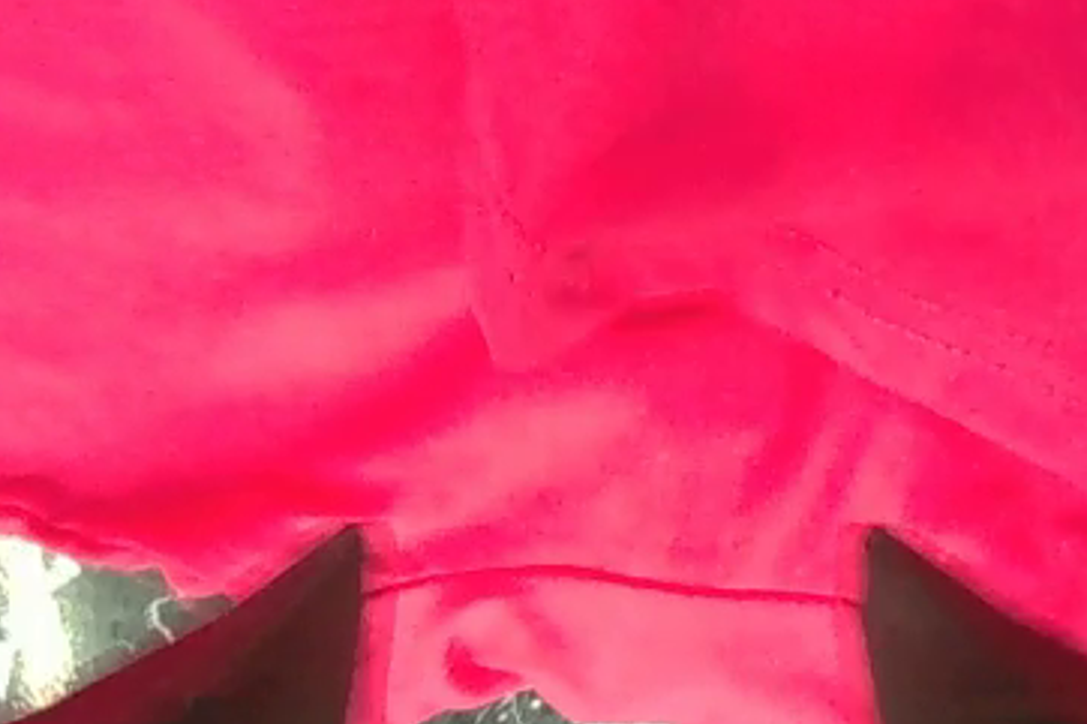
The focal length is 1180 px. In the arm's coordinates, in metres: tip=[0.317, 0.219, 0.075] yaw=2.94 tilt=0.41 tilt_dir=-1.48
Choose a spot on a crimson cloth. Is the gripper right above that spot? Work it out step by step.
Crimson cloth: pixel (632, 130)
Going straight down, the gripper lands at: (651, 367)
Error right in the image: about -0.003 m
Error up in the image: about 0.041 m
Image right, in the arm's axes = (cos(yaw), sin(yaw)) = (cos(2.94), sin(2.94)) = (-0.980, 0.200)
Image up, in the arm's axes = (-sin(yaw), cos(yaw)) = (-0.200, -0.980)
Move = error right * image right + error up * image up = -0.003 * (-0.980, 0.200) + 0.041 * (-0.200, -0.980) = (-0.005, -0.041) m
Goal = tip + move = (0.317, 0.219) + (-0.005, -0.041) = (0.312, 0.178) m
Distance to move = sqrt((-0.005)^2 + (-0.041)^2) = 0.041 m
Lined up (within 0.02 m)? 0.041 >= 0.02, so no
